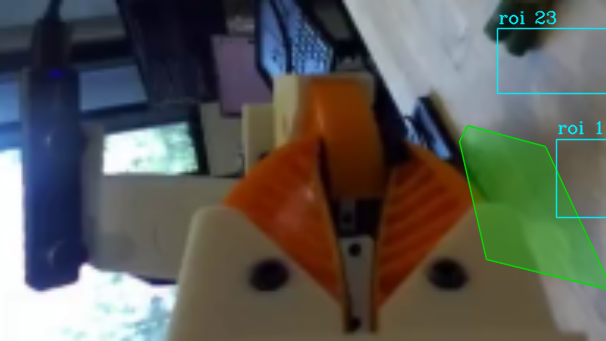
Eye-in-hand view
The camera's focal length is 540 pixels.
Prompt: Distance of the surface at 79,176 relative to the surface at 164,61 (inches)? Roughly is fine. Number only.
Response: 88

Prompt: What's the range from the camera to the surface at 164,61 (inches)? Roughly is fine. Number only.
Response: 97

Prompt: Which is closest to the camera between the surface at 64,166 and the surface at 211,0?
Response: surface at 64,166

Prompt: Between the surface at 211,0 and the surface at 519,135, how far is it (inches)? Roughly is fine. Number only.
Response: 85

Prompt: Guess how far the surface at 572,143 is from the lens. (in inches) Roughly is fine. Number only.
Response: 13

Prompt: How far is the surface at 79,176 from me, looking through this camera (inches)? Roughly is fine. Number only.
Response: 13

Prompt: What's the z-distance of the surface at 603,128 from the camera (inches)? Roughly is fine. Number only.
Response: 12

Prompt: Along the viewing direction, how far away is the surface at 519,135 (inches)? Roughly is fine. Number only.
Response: 15

